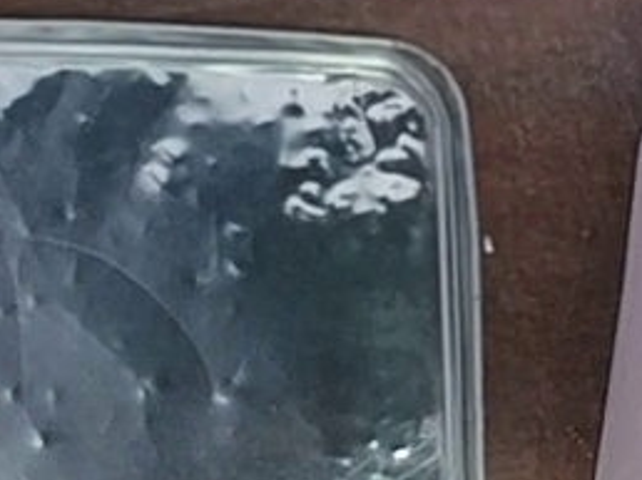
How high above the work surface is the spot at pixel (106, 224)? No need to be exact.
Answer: 0 mm.
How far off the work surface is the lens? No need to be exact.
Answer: 218 mm.
